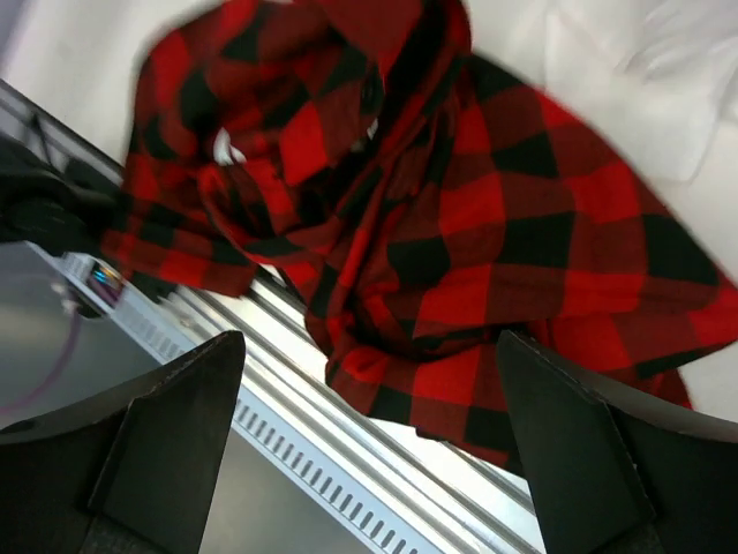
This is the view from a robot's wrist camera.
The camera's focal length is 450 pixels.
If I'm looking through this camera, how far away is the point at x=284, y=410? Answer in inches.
15.7 in.

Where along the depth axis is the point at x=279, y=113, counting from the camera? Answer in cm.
The camera is 28.2 cm from the point at x=279, y=113.

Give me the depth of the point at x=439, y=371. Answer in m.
0.271 m or so.

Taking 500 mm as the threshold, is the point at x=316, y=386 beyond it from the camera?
nope

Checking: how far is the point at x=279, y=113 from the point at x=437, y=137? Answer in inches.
About 4.1 in apart.

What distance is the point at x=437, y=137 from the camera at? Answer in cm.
Looks like 30.5 cm.

